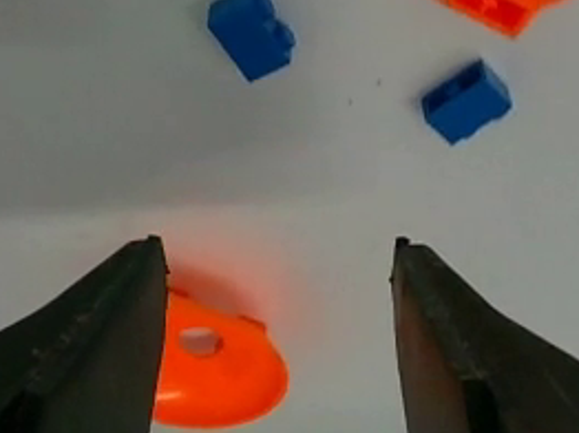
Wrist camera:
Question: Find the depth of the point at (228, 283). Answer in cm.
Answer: approx. 22.7 centimetres

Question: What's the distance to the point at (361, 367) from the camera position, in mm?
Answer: approx. 252 millimetres

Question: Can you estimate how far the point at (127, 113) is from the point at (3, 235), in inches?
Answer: approx. 2.1 inches

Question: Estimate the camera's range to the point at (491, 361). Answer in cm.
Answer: approx. 9.1 centimetres

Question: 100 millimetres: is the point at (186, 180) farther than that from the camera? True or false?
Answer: true

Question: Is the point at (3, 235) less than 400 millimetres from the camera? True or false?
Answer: true

